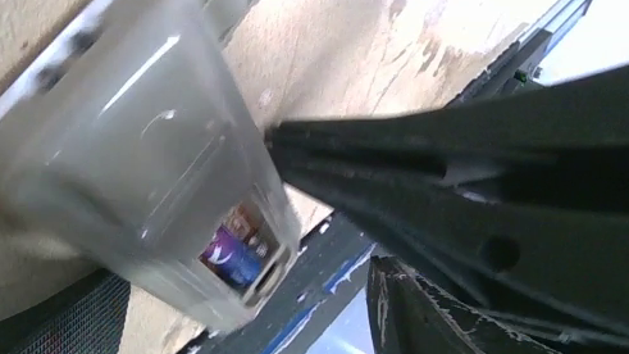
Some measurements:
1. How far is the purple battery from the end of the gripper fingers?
0.006 meters
